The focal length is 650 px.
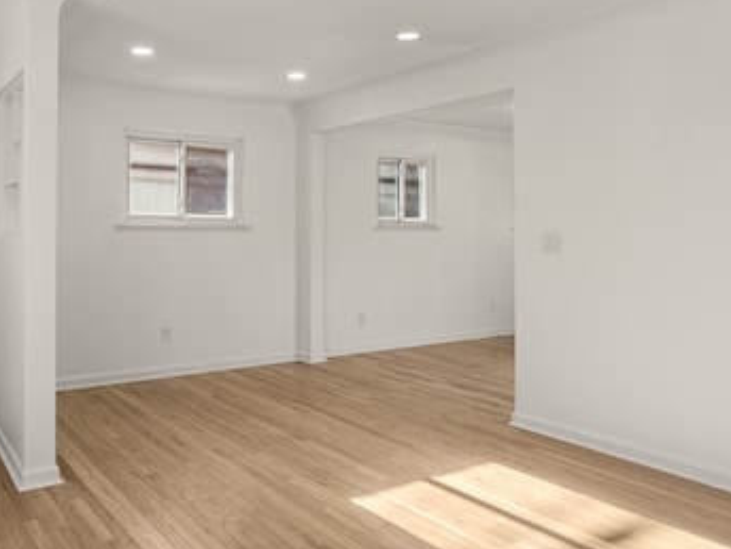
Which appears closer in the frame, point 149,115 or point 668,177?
point 668,177

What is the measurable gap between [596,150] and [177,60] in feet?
9.16

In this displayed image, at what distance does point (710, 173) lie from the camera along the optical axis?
3493mm

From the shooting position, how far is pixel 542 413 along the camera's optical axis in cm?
432

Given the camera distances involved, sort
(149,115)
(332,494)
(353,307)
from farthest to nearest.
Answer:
(353,307) > (149,115) > (332,494)

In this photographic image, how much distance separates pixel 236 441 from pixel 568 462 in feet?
5.99

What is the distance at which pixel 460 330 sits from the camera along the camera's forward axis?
7595 millimetres

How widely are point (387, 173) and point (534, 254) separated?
118 inches

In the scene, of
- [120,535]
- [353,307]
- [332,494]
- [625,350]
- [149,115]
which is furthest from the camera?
[353,307]

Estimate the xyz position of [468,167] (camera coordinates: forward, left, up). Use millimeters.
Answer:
(7607, -1129, 1240)

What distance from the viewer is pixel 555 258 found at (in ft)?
13.7

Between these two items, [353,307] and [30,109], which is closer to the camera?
[30,109]

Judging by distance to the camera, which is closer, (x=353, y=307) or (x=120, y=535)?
(x=120, y=535)

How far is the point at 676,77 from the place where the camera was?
141 inches

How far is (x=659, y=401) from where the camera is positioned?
3.78m

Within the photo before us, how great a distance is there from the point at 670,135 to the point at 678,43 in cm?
46

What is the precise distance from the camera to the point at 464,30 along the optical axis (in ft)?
13.1

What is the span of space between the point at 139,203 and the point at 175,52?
1560 mm

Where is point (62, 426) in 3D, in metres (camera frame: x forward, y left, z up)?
(3.96, 1.92, -0.97)

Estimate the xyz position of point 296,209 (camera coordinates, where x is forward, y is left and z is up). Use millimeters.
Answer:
(6254, 688, 636)

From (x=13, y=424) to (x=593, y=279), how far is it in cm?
329

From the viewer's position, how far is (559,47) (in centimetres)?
403

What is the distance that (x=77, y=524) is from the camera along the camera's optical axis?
8.73 ft
